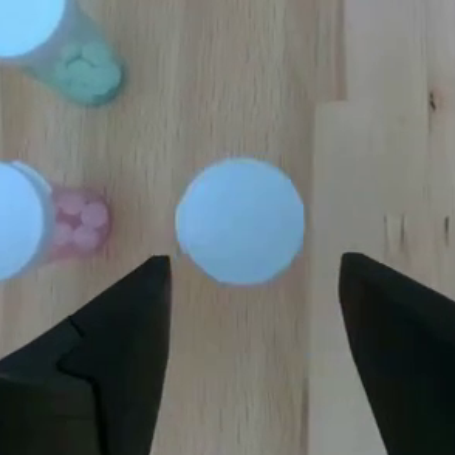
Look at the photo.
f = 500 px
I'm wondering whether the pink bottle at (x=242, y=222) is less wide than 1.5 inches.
yes
